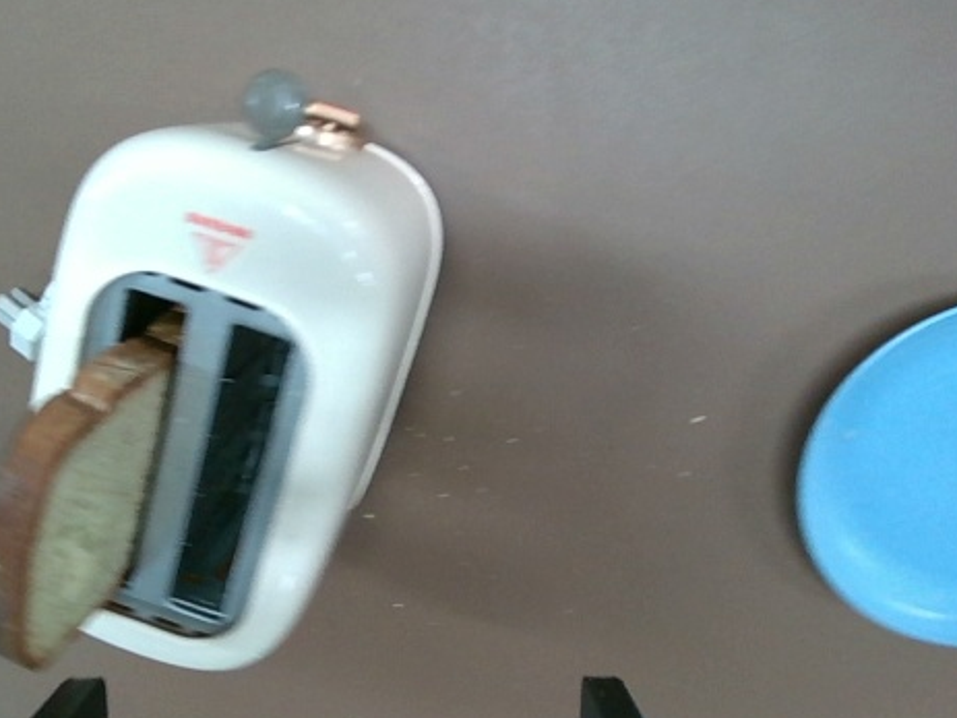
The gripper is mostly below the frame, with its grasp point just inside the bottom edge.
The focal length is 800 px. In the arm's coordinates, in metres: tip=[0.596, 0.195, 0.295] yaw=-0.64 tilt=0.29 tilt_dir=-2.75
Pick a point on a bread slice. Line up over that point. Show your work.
Bread slice: at (69, 505)
Going straight down, the gripper lands at: (460, 321)
Gap right in the image ≈ -0.110 m
Gap up in the image ≈ -0.005 m
Image right, in the arm's axes = (cos(yaw), sin(yaw)) = (cos(-0.64), sin(-0.64)) = (0.802, -0.597)
Image up, in the arm's axes = (-sin(yaw), cos(yaw)) = (0.597, 0.802)
Move = gap right · image right + gap up · image up = -0.110 · (0.802, -0.597) + (-0.005) · (0.597, 0.802) = (-0.091, 0.062) m
Target = tip + move = (0.596, 0.195) + (-0.091, 0.062) = (0.505, 0.257) m
Length of the move = √((-0.091)² + 0.062²) = 0.110 m
Lined up before the move (within 0.02 m)? 0.110 ≥ 0.02, so no
